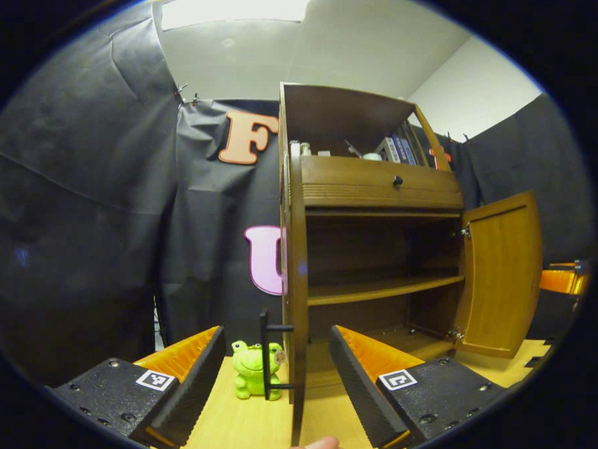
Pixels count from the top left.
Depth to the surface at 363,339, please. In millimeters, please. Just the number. 119
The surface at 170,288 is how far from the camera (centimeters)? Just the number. 51.6
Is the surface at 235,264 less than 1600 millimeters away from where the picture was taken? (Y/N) Y
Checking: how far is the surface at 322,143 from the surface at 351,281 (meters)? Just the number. 0.668
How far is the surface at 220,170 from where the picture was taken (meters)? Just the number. 0.757
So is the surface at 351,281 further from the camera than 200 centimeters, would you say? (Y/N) N
